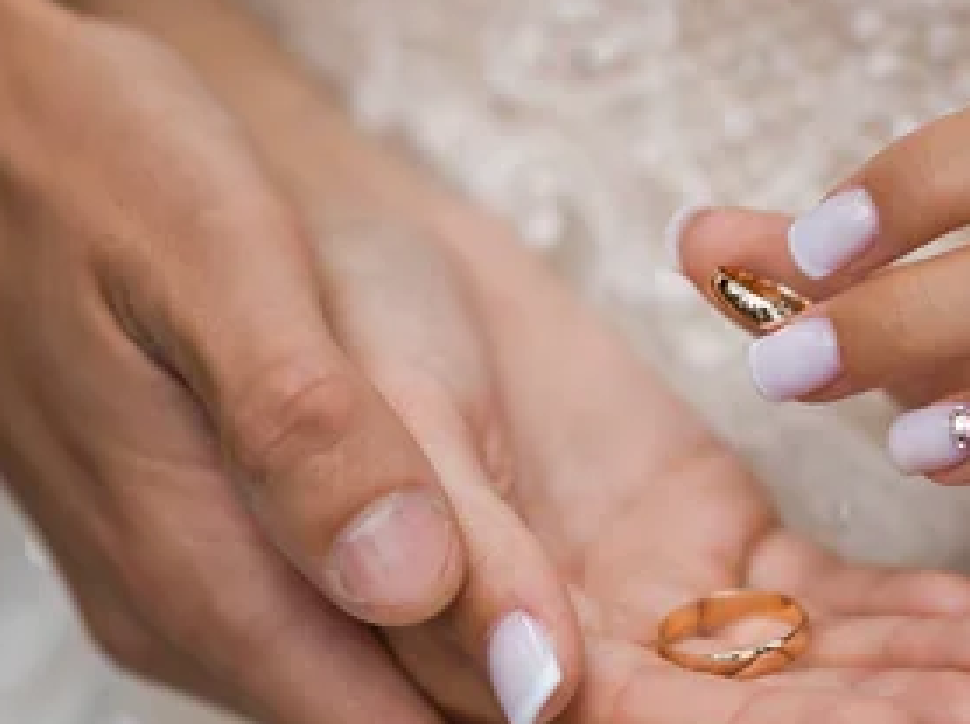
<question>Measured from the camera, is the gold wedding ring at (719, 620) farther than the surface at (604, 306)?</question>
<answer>no</answer>
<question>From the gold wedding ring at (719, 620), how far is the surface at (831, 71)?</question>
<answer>around 97 mm</answer>
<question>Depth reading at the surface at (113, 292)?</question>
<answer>around 469 mm</answer>
